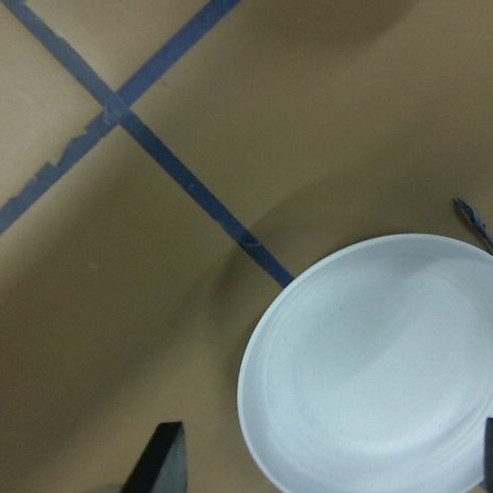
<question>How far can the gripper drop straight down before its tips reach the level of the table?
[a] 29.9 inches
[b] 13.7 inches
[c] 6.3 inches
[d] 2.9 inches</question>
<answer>c</answer>
